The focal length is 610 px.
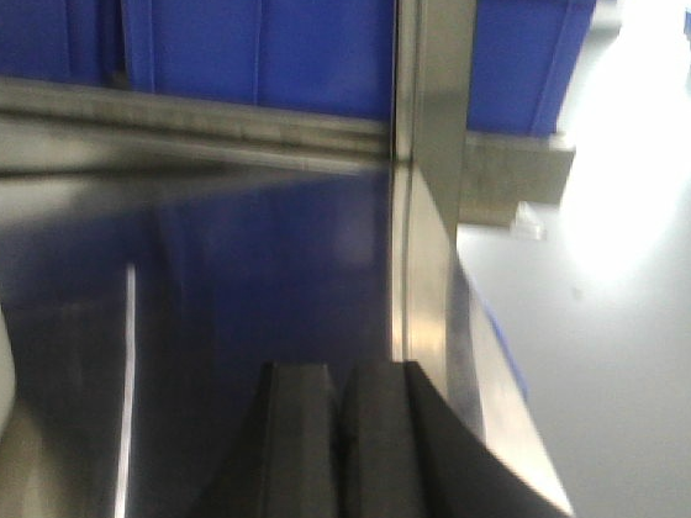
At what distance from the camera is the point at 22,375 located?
313 millimetres

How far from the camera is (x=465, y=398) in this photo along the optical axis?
305 mm

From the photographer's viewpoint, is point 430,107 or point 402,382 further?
point 430,107

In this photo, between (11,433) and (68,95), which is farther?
(68,95)

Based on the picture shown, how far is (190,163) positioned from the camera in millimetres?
577

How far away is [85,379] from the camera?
0.313m

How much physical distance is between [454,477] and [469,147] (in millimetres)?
566

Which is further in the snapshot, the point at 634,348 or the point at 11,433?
the point at 634,348

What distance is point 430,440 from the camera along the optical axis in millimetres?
89

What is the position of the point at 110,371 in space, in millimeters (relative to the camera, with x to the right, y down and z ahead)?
(-121, 58, 318)

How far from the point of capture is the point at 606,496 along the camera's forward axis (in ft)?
3.952

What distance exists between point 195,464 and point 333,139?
0.399m

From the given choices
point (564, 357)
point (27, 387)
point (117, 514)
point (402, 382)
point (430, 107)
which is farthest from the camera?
point (564, 357)

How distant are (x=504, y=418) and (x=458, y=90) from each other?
0.328 m

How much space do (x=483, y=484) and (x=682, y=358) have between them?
1.714m

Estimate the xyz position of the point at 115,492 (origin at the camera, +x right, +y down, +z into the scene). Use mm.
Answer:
(-94, 96, 254)

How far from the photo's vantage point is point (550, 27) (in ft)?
1.905

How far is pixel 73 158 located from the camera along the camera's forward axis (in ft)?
1.875

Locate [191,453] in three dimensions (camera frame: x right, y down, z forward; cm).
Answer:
(-6.7, 8.5, 27.2)

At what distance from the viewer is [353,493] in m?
0.085

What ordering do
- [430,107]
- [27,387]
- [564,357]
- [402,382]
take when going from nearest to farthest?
[402,382], [27,387], [430,107], [564,357]

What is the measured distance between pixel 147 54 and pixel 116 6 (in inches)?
4.45

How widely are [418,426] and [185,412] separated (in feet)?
0.725
